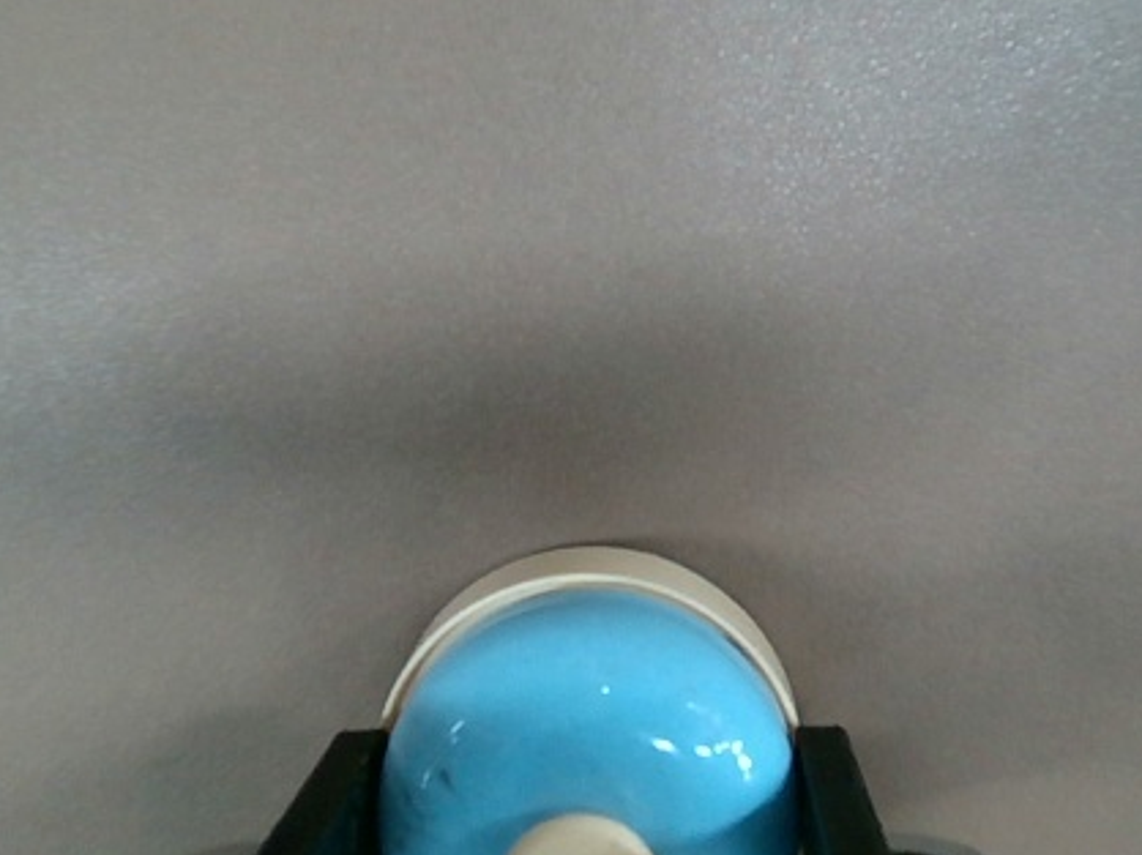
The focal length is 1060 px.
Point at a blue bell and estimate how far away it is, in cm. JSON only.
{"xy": [583, 820], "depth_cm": 12.1}
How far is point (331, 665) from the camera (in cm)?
16.7
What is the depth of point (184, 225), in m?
0.158
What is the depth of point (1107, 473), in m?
0.158
